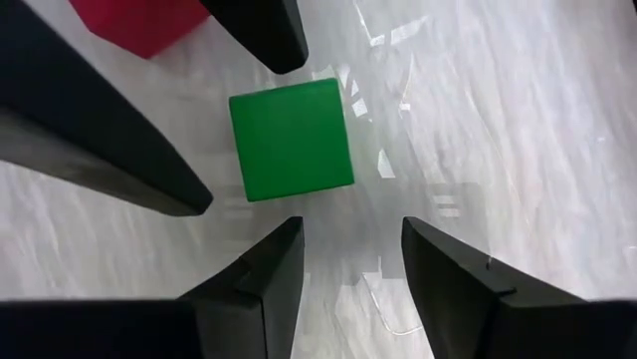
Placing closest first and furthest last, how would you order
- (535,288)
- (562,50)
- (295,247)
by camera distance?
1. (535,288)
2. (295,247)
3. (562,50)

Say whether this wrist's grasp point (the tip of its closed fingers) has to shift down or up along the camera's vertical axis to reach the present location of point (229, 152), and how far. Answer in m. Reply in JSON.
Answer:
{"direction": "up", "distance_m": 0.029}

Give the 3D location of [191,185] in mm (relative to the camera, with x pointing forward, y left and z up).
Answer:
(64, 25, -1)

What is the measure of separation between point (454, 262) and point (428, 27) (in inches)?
3.49

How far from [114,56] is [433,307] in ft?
0.455

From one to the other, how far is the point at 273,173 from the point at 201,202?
1.43 inches

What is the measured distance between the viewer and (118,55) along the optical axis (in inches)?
4.78

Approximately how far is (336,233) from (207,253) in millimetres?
51

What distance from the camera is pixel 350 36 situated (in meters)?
0.119

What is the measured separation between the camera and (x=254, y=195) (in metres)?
0.103

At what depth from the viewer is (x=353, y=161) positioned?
123 mm

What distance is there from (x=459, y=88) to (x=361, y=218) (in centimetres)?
6.1

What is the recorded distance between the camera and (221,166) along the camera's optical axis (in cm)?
12.3

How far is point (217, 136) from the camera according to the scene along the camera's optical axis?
12.3cm

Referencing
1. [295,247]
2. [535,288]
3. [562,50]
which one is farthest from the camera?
[562,50]

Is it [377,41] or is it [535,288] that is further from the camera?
[377,41]

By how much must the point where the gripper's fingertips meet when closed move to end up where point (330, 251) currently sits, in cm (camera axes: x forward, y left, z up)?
(1.6, 0.6, -0.9)

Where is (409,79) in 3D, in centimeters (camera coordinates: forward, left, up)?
(12.0, -3.4, 3.8)

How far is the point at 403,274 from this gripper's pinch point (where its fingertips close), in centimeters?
3.3

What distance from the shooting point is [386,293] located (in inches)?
4.96

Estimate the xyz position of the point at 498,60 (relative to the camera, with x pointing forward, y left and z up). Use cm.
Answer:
(11.9, -6.6, 4.4)

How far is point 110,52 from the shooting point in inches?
4.78

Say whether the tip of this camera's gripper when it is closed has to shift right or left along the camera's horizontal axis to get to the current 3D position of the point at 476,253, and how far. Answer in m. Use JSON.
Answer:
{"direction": "right", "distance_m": 0.027}

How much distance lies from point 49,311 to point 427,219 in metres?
0.114

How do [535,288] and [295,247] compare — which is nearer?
[535,288]

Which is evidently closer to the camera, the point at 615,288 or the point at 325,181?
the point at 325,181

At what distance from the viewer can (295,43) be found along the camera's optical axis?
0.093 m
